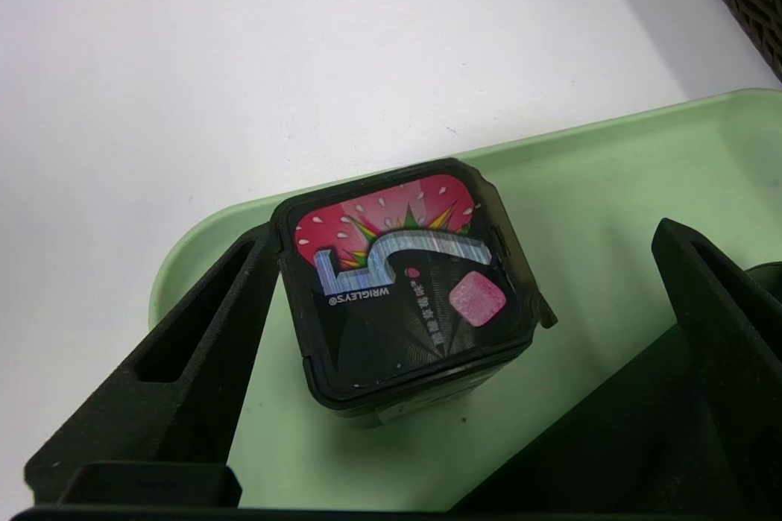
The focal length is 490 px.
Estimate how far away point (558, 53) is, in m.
0.218
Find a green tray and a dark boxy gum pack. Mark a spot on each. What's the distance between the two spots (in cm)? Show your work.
Green tray: at (740, 162), depth: about 19.8 cm
Dark boxy gum pack: at (419, 307), depth: about 8.6 cm
Gap in the image plane: about 13.9 cm
Depth gap = 19.8 - 8.6 = 11.2 cm
Total distance = sqrt(gap in the image plane^2 + depth gap^2) = sqrt(13.9^2 + 11.2^2) = 17.9 cm
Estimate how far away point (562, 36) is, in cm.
22.2
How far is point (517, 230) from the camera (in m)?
0.181
